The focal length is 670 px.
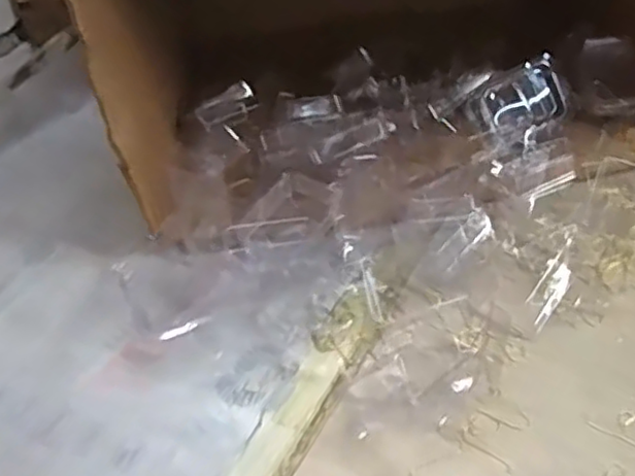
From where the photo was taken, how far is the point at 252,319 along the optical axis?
579mm

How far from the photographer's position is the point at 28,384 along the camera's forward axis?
0.566 meters

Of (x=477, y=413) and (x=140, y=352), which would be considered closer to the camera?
(x=477, y=413)

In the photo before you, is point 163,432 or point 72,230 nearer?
point 163,432

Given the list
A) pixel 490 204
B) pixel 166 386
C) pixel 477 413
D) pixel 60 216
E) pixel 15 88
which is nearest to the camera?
pixel 477 413

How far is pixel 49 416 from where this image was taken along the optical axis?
0.539 m

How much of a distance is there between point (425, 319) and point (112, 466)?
0.777 feet

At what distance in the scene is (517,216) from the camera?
603 mm

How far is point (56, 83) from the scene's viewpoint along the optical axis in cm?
83.1

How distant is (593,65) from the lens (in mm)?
688

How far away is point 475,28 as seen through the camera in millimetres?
856

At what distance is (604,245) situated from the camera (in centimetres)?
57.8

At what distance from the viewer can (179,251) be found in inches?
24.68

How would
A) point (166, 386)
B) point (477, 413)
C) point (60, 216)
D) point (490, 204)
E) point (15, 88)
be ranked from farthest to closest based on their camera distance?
point (15, 88) > point (60, 216) > point (490, 204) > point (166, 386) > point (477, 413)

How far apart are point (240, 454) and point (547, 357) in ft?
0.756

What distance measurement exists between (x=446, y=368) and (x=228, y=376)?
0.164 meters

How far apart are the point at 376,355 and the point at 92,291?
25.9cm

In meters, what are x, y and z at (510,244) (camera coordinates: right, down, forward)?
(0.168, 0.006, 0.575)

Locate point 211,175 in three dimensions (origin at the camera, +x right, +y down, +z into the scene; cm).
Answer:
(-9.4, -5.9, 64.1)

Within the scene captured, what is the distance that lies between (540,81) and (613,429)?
0.373 meters

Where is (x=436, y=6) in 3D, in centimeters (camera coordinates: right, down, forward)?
(16.8, -32.9, 91.8)

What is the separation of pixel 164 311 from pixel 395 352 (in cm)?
19.6

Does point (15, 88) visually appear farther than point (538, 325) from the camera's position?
Yes
